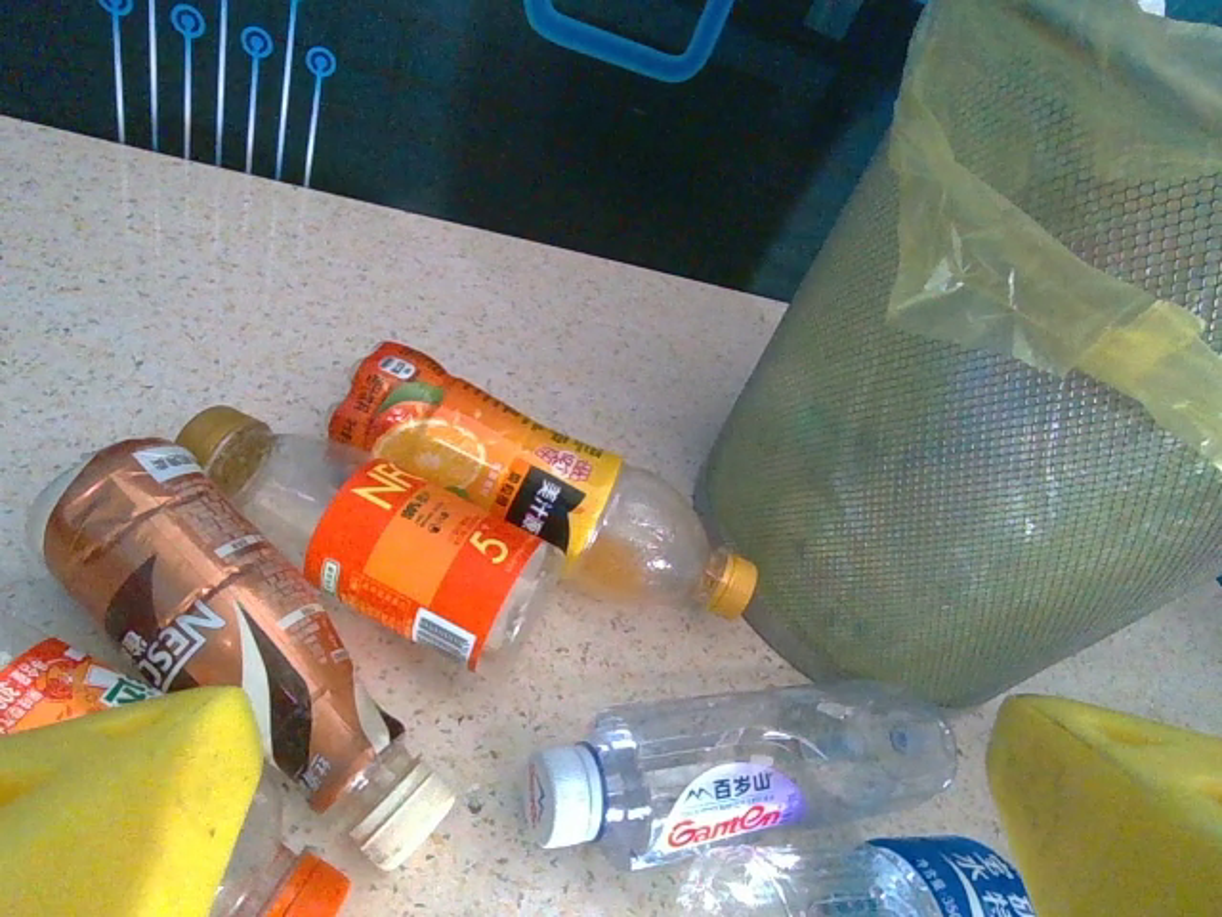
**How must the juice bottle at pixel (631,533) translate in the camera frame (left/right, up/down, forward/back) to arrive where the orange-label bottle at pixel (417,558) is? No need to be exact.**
8 centimeters to the left, 0 centimeters down, 6 centimeters back

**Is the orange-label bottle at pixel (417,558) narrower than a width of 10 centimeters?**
yes

